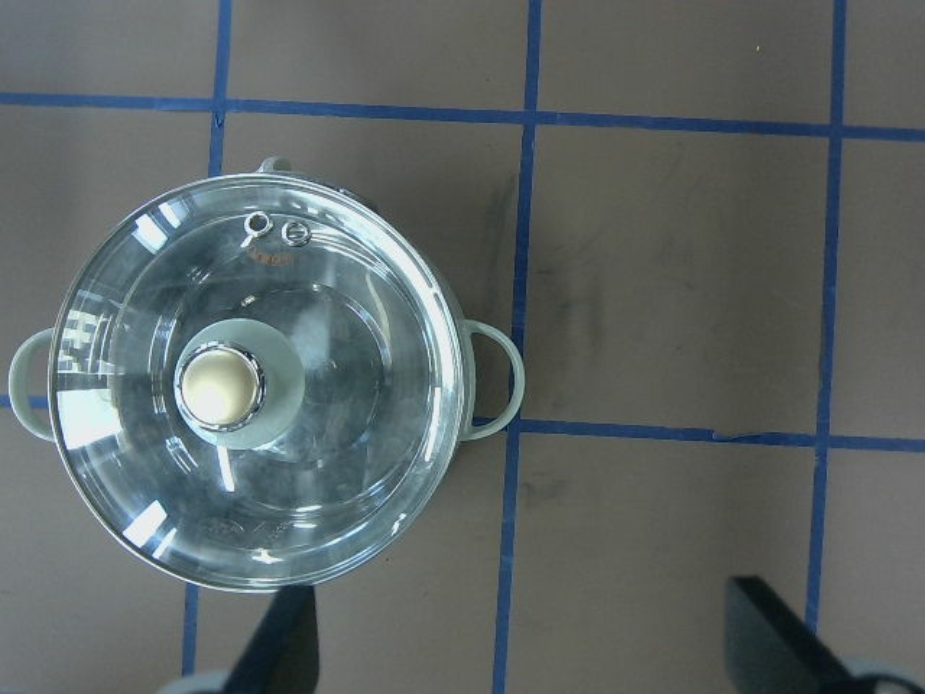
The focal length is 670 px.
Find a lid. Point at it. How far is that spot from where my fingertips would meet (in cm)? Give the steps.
Where the fingertips would meet: at (516, 593), depth ≈ 16.0 cm
Lid: at (255, 375), depth ≈ 32.8 cm
Forward = object depth − fingertip depth = 32.8 − 16.0 = 16.8 cm
Right of the fingertips ≈ -11.7 cm
Down from the fingertips ≈ -4.4 cm
Total distance = √(forward² + right² + down²) = √(16.8² + (-11.7)² + (-4.4)²) = 20.9 cm
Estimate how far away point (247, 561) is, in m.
0.40
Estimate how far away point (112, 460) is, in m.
0.41
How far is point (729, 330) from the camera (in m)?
0.52
